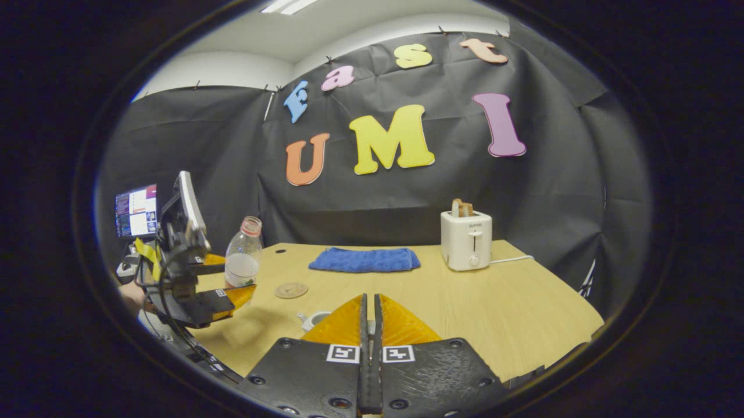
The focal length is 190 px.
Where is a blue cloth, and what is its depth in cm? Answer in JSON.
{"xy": [365, 259], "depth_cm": 62.3}
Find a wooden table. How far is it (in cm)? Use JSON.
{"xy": [511, 313], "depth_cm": 24.9}
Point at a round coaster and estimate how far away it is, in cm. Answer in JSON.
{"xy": [292, 289], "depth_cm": 45.5}
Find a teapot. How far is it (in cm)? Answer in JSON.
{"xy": [313, 318], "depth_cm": 25.3}
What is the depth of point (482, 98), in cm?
51.5
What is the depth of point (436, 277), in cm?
48.2
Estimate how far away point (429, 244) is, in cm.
79.7
